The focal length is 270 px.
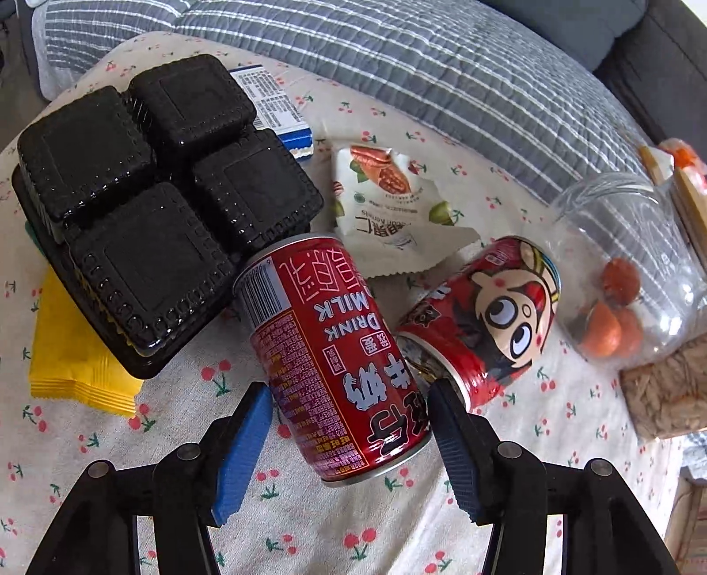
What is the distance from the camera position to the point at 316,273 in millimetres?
99

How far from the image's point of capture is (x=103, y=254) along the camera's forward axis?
0.221 ft

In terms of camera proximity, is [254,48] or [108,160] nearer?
[108,160]

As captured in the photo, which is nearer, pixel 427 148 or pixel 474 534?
pixel 474 534

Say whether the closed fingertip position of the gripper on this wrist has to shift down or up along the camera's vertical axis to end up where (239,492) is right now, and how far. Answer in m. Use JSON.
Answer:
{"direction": "down", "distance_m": 0.020}

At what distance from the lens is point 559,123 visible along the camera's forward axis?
0.233m

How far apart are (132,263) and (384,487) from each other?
0.132 metres

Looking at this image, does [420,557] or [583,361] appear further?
[583,361]

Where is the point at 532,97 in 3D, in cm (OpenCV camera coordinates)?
(18.0, -20.2, 22.8)

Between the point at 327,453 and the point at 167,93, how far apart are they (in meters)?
0.144

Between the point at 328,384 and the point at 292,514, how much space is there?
67 millimetres

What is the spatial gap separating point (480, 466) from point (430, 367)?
0.179ft

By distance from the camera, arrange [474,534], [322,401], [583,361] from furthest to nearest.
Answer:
[583,361] > [474,534] > [322,401]

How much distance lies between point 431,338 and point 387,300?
4.4cm

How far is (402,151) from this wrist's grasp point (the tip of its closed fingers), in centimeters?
18.2

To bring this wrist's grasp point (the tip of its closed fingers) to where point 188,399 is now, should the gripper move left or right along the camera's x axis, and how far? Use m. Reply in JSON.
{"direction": "left", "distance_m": 0.071}

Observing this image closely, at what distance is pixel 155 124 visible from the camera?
81mm

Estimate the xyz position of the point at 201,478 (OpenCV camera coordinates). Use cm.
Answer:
(-3.9, 4.6, 6.1)

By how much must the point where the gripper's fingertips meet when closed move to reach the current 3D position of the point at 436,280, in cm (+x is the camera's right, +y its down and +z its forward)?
(4.5, -4.6, 4.4)

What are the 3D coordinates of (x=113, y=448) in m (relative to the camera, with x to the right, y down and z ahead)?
(-0.102, 0.064, 0.088)

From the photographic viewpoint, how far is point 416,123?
24.1 centimetres

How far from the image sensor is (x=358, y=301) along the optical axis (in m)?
0.102

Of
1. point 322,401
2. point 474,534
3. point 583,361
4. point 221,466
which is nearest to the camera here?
point 221,466

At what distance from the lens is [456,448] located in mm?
80

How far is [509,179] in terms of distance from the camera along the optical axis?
0.250 meters

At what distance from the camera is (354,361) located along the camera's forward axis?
0.095m

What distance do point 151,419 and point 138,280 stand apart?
67 millimetres
